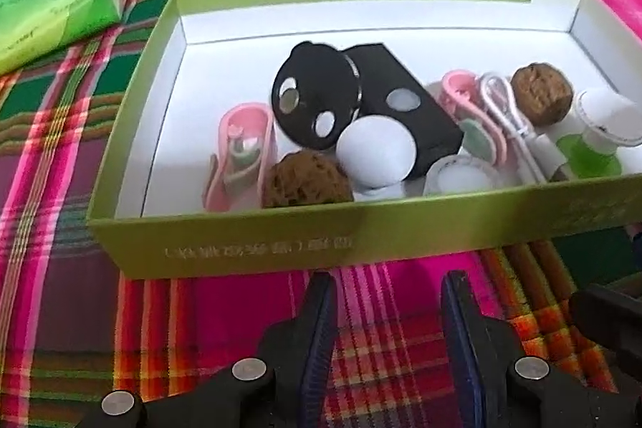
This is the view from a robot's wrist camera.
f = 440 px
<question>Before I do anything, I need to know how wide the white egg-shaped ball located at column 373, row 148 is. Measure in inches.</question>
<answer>roughly 1.0 inches</answer>
